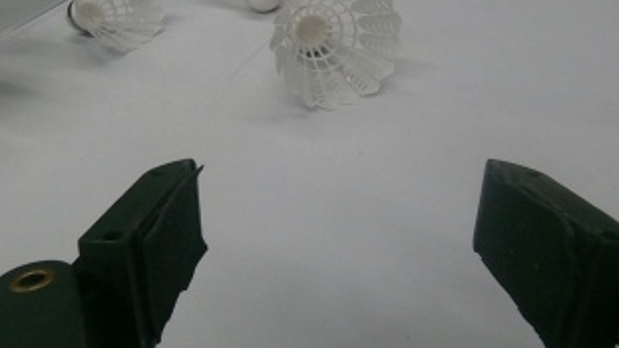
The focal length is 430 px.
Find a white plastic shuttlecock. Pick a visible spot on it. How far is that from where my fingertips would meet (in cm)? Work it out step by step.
Where the fingertips would meet: at (338, 202), depth: about 11.2 cm
White plastic shuttlecock: at (335, 42), depth: about 22.1 cm
Forward = object depth - fingertip depth = 22.1 - 11.2 = 10.9 cm
Right of the fingertips: about 0.7 cm
Down from the fingertips: about -7.5 cm
Distance = sqrt(forward^2 + right^2 + down^2) = sqrt(10.9^2 + 0.7^2 + (-7.5)^2) = 13.2 cm
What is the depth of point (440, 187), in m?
0.171
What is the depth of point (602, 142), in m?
0.177
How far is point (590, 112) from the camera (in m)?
0.190
